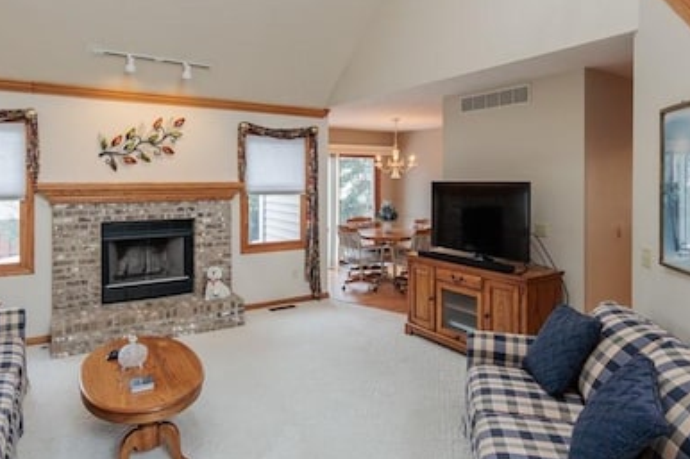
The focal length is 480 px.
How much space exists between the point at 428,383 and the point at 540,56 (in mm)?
2589

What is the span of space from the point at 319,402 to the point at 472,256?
6.80ft

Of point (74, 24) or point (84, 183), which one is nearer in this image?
point (74, 24)

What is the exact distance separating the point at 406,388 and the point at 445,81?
2668 mm

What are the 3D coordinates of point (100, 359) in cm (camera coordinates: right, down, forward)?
(-153, 80, 299)

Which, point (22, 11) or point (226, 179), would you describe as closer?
point (22, 11)

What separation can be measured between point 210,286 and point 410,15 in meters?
3.57

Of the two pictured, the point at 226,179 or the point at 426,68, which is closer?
the point at 426,68

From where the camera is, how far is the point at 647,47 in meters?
2.79

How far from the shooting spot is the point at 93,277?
189 inches

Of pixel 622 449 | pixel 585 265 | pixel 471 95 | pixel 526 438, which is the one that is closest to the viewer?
pixel 622 449

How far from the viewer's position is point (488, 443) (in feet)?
7.00

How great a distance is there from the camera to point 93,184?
4.69 meters

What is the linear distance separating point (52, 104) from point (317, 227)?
3.30 meters

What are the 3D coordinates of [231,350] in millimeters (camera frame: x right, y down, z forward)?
(-1051, 1088, 4428)

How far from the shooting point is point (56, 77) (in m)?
4.39

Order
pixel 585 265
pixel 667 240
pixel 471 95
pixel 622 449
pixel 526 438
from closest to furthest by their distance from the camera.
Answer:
pixel 622 449, pixel 526 438, pixel 667 240, pixel 585 265, pixel 471 95

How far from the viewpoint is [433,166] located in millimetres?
8461

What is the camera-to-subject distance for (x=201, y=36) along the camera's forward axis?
4496mm

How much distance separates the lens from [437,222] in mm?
4868

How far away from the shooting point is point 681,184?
2.59 m

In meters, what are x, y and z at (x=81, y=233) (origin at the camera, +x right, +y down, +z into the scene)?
(-2.67, 0.02, 4.72)

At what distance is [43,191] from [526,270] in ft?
14.8
